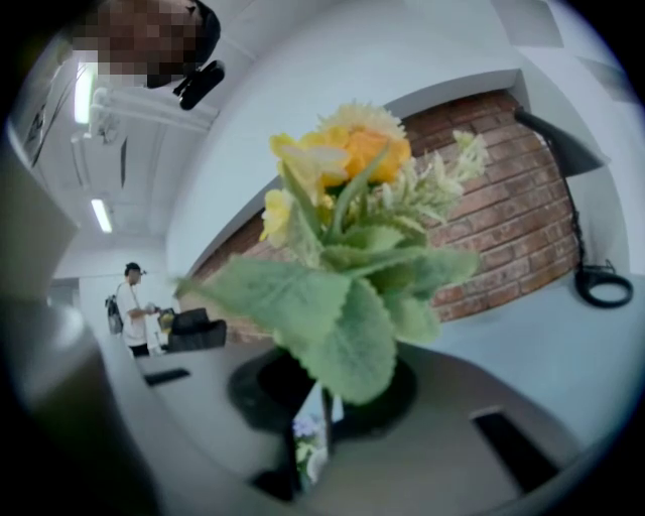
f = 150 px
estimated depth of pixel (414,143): 40.0 centimeters
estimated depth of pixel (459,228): 35.6 centimeters
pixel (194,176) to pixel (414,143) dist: 199.3 centimeters
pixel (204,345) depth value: 79.9 centimeters
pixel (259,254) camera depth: 81.2 centimeters
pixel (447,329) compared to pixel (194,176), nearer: Pixel (447,329)
